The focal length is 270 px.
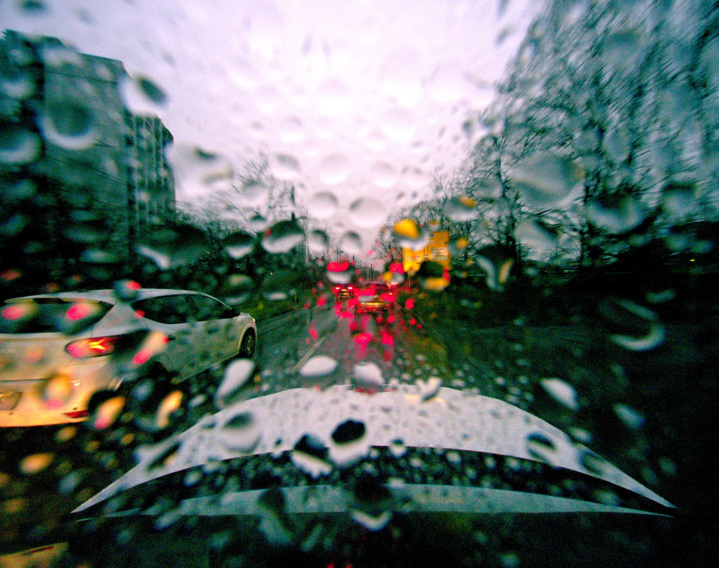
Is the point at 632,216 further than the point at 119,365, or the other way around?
the point at 632,216

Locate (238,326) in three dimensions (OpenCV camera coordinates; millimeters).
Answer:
(-2381, 819, 5078)

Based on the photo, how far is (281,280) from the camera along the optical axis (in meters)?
76.8

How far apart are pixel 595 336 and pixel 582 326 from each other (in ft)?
5.31

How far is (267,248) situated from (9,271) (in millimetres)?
21142

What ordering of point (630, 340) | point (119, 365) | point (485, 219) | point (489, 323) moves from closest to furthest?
point (119, 365) < point (630, 340) < point (489, 323) < point (485, 219)

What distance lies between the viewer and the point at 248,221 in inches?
533

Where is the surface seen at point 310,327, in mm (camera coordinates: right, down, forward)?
(-1884, 1548, 9315)

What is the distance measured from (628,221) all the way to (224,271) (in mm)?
57655

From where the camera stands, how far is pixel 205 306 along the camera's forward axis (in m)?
4.32

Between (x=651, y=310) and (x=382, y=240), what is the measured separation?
1501cm

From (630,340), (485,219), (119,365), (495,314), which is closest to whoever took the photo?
(119,365)

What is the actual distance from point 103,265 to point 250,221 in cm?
2856

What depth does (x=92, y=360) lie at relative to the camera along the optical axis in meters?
2.43

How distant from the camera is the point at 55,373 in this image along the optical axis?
7.17 feet

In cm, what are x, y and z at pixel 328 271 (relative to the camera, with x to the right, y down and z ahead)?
(-458, -134, 3433)

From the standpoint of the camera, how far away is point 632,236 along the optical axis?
12304 millimetres

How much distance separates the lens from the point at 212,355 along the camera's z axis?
4281mm

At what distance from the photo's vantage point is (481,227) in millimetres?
19474

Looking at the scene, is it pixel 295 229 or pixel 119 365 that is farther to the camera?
pixel 295 229

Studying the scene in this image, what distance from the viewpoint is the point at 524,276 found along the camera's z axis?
102 feet

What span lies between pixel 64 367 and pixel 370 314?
9768mm

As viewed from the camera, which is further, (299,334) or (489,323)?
(489,323)
